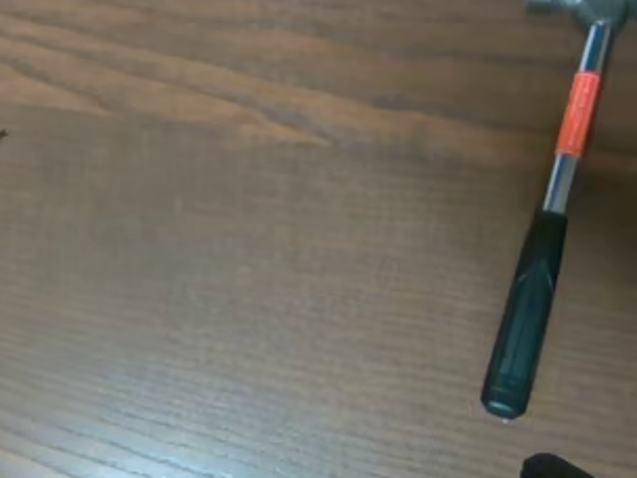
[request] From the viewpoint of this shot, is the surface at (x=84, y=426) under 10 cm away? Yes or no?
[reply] No.
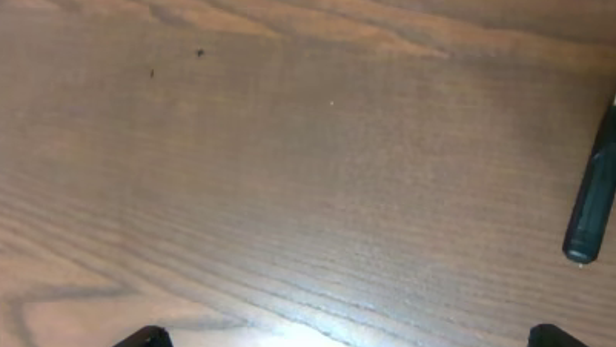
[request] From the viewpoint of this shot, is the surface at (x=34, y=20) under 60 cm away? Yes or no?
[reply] Yes.
